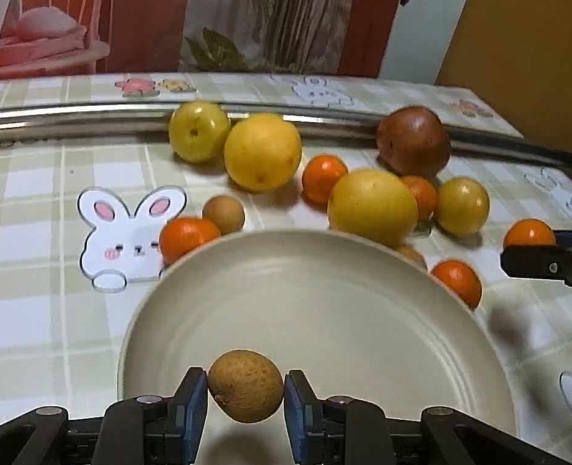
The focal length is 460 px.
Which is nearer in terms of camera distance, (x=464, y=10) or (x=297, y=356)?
(x=297, y=356)

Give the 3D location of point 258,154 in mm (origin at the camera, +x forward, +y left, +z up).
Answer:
(302, 18, 52)

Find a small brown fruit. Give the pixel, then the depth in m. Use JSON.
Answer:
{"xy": [246, 387], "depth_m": 0.143}

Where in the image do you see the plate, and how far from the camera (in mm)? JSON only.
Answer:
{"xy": [374, 322], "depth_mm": 254}

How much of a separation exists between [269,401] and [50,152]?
0.891 feet

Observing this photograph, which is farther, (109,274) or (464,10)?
(464,10)

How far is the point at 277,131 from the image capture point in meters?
0.310

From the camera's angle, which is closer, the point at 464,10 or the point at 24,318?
the point at 24,318

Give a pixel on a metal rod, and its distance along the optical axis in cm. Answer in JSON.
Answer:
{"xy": [69, 124], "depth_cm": 32.2}

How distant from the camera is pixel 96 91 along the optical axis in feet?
1.336

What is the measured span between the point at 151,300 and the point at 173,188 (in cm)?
12.8

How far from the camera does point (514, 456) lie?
0.241 feet

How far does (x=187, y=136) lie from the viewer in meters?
0.319

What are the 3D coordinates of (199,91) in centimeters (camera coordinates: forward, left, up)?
(44.8, 8.6, 14.6)

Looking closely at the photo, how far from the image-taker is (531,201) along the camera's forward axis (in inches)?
17.34

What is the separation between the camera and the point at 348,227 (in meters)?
0.284

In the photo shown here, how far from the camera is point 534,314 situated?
0.304 meters

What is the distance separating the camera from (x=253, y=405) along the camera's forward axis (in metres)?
0.143

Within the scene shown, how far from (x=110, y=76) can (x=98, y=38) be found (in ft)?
0.674

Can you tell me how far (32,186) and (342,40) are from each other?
626mm
